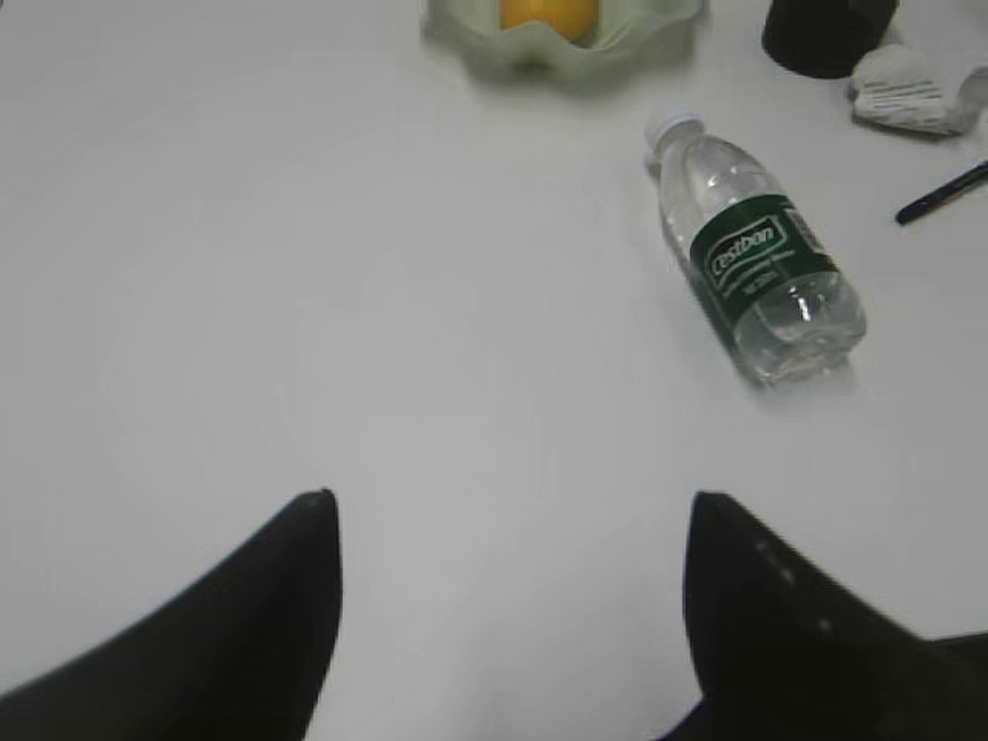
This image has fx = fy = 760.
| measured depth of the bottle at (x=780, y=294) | 366 millimeters. |
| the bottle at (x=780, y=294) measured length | 170 millimeters. |
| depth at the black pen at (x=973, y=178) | 461 millimeters. |
